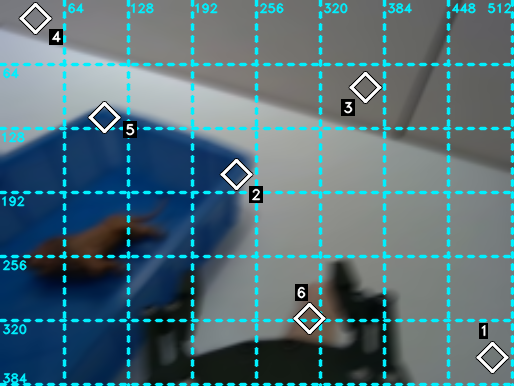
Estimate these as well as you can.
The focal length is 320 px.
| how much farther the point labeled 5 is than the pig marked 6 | 130 mm |
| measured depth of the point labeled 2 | 261 mm |
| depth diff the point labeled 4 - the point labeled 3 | 201 mm |
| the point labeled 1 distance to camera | 231 mm |
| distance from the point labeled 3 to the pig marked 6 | 361 mm |
